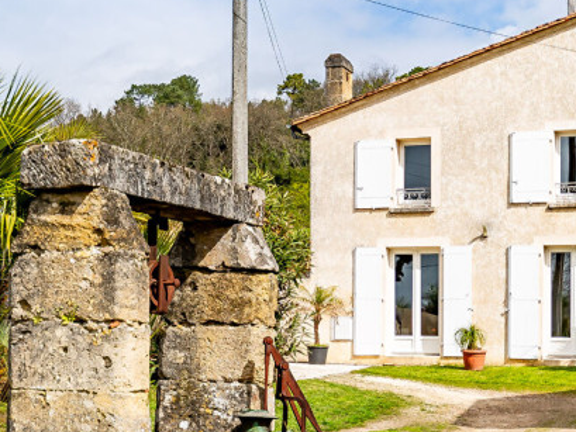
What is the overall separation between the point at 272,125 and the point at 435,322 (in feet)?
79.8

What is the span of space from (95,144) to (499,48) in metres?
17.3

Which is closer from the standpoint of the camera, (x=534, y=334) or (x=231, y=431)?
(x=231, y=431)

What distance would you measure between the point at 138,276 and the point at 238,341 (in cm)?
137

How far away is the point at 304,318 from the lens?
22332mm

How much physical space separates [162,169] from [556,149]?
16.8m

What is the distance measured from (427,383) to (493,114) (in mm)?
5755

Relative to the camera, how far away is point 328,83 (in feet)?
83.7

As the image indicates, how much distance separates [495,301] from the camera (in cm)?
2163

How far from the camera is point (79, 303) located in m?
5.59

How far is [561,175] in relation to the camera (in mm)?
21828

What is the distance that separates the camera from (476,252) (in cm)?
2181

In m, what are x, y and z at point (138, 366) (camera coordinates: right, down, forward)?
(-0.75, 0.76, 5.64)

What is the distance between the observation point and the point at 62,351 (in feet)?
18.2

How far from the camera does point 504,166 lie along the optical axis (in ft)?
71.7

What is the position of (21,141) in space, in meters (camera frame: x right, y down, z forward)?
(-3.13, -0.88, 13.16)

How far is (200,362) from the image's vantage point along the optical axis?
272 inches

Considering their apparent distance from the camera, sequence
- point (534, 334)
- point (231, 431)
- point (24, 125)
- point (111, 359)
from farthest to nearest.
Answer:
1. point (534, 334)
2. point (24, 125)
3. point (231, 431)
4. point (111, 359)

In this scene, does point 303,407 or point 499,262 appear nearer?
point 303,407

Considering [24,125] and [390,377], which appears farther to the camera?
[390,377]

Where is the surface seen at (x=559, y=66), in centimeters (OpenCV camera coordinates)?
(515, -283, 2181)

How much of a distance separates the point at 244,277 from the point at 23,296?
1.63 meters

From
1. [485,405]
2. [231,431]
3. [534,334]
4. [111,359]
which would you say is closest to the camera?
[111,359]
